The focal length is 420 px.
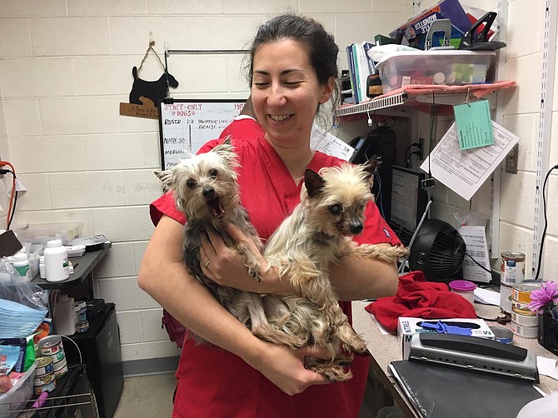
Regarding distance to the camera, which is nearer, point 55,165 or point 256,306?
point 256,306

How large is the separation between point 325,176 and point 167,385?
2.71 m

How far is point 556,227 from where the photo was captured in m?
1.74

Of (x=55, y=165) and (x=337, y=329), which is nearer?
(x=337, y=329)

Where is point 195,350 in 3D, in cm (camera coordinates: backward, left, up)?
(-122, 24, -41)

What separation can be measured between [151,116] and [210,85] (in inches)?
18.9

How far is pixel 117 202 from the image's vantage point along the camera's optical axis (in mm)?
3129

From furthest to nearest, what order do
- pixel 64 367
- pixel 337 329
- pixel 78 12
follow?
pixel 78 12
pixel 64 367
pixel 337 329

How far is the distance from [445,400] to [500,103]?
1486 millimetres

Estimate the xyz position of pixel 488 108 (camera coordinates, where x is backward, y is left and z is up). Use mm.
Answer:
(-1982, -991, 475)

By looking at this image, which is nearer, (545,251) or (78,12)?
(545,251)

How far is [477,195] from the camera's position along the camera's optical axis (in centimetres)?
228

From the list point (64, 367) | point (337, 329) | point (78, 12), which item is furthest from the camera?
point (78, 12)

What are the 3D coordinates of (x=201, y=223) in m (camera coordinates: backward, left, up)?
(-1.14, 0.21, -0.04)

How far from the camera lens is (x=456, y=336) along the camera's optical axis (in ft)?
4.58

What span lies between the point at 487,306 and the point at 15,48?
3307 millimetres

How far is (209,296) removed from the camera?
3.56 feet

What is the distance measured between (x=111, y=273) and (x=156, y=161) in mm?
923

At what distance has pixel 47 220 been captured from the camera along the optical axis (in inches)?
121

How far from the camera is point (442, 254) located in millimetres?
2166

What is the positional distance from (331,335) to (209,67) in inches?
96.5

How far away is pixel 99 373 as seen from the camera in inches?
107

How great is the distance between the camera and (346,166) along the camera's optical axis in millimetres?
1256
